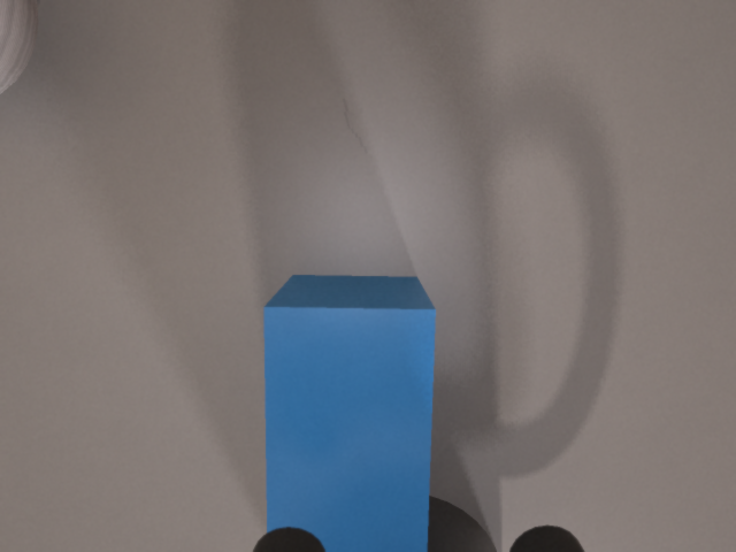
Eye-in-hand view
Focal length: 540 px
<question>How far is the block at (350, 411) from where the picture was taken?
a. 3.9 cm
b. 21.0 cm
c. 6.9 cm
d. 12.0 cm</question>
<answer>d</answer>
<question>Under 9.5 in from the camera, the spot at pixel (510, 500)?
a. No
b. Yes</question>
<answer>b</answer>
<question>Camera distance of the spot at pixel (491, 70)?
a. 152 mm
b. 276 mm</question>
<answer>a</answer>
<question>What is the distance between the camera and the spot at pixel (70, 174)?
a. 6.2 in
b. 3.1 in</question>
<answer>a</answer>
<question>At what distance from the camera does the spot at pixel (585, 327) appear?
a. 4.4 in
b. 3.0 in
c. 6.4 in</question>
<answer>c</answer>
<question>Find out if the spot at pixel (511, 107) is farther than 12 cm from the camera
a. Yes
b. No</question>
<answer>a</answer>
